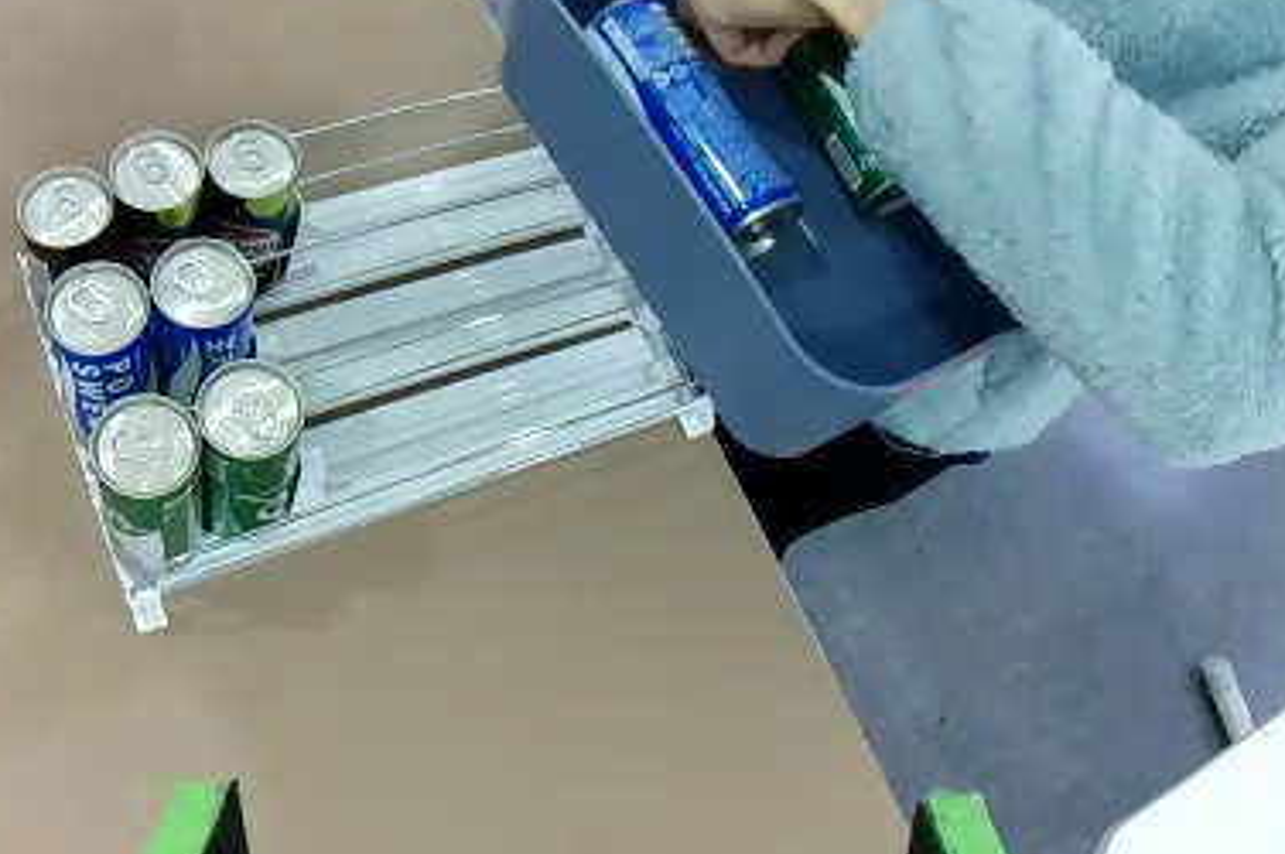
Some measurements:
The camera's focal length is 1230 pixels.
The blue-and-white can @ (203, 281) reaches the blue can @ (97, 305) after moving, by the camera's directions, 4.9 centimetres left, 1.3 centimetres down and 1.9 centimetres back.
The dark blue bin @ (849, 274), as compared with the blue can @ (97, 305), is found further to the right in the image.
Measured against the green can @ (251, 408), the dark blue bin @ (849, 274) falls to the right in the image.
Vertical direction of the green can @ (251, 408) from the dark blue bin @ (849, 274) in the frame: down
